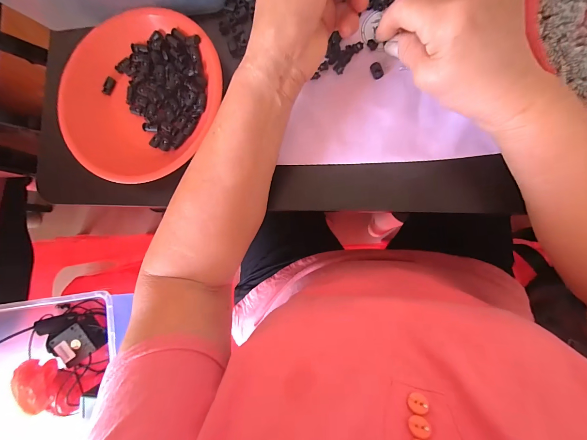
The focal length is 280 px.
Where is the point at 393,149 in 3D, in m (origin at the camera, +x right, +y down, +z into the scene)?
(0.103, -0.072, 0.283)

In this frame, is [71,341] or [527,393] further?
[71,341]

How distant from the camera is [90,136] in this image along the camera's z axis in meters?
0.323

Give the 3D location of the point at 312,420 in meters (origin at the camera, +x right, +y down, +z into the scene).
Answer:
(0.011, 0.118, 0.162)

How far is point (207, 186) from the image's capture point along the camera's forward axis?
0.242 metres

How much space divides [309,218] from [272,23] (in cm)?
29.9

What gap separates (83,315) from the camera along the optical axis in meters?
0.638

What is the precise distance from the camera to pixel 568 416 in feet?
0.508

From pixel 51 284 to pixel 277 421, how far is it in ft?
2.919

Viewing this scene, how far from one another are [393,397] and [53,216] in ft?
5.194

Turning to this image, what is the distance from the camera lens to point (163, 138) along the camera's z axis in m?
0.317

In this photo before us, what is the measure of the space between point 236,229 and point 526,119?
24.6cm

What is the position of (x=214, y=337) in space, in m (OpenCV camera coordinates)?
(-0.070, 0.104, 0.245)

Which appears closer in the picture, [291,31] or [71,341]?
[291,31]

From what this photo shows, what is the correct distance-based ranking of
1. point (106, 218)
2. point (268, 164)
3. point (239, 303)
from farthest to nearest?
point (106, 218) > point (239, 303) > point (268, 164)

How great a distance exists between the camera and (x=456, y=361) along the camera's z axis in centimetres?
18.8

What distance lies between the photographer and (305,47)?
21.7cm

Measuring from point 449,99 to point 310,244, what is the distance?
1.000 ft

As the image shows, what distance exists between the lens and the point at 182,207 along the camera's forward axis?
0.820 feet

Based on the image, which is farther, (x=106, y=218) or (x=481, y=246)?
(x=106, y=218)

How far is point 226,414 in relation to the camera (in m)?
0.175

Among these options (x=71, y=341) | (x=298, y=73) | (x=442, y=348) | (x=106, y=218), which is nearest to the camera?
(x=442, y=348)

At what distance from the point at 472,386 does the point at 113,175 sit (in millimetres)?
378
